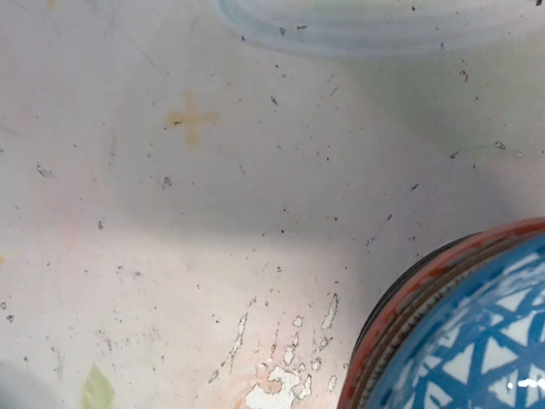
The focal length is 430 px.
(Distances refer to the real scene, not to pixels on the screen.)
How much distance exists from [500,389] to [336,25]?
0.536 feet

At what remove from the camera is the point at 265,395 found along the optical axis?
20.4cm

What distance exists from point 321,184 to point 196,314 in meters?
0.083

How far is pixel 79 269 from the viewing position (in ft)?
0.748

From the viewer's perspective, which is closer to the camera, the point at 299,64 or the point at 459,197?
the point at 459,197

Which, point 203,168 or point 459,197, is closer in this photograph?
point 459,197

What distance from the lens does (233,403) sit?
20.7 cm

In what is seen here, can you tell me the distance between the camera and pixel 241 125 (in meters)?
0.215

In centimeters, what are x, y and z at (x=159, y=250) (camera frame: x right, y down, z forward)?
(-5.2, 2.2, 22.0)

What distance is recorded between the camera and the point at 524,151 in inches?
7.29

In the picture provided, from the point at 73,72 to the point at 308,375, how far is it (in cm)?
17.5

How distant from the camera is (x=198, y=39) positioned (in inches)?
8.76

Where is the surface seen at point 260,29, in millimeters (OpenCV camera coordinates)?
(-3, -74, 216)

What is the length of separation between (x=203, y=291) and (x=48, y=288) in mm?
76

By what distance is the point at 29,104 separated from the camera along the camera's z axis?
0.239 meters

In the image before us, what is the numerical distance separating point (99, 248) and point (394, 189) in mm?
144

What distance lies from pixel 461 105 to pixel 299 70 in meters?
0.077

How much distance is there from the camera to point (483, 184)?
188 millimetres

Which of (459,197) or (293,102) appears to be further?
(293,102)

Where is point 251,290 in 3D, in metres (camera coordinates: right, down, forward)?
(-0.009, 0.039, 0.209)

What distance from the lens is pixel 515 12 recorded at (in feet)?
0.627
